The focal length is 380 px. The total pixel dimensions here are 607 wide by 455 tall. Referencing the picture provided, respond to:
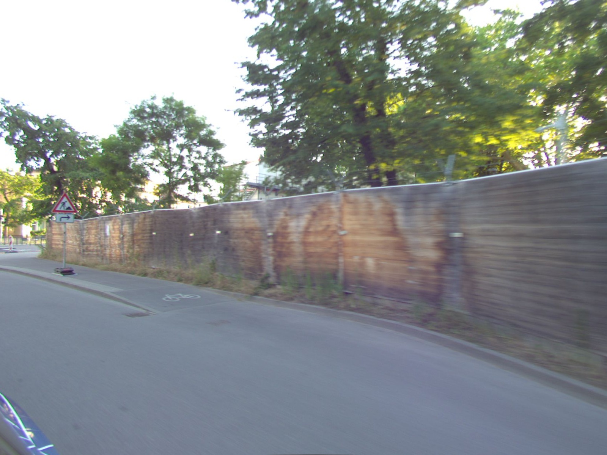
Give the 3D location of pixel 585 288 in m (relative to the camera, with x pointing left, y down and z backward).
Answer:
(-3.14, 0.66, -4.13)

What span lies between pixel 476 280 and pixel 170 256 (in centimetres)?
1028

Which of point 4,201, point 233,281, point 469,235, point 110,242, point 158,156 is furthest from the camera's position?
point 4,201

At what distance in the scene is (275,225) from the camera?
9252mm

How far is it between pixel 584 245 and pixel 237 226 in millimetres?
8034

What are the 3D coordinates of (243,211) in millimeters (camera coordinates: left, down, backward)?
(1603, -434, -10261)

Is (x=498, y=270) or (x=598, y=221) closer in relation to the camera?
(x=598, y=221)

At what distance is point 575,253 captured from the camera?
166 inches

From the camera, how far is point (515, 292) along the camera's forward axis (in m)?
4.99

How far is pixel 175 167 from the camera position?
15585mm

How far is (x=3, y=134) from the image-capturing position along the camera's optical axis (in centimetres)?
2088

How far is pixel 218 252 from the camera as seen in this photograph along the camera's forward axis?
1111 cm

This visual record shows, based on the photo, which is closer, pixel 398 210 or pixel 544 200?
pixel 544 200

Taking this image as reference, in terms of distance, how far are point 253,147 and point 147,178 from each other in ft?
24.2

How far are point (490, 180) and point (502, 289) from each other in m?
1.52

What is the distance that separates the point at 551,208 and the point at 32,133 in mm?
25554

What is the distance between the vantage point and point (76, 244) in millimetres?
19513

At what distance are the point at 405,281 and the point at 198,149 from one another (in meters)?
14.8

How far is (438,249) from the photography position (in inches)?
246

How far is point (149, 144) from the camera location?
16.6 metres

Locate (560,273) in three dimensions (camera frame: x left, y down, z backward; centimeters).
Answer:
(-304, 53, -439)

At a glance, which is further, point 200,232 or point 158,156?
point 158,156

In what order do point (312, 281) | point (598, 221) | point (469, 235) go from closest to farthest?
1. point (598, 221)
2. point (469, 235)
3. point (312, 281)
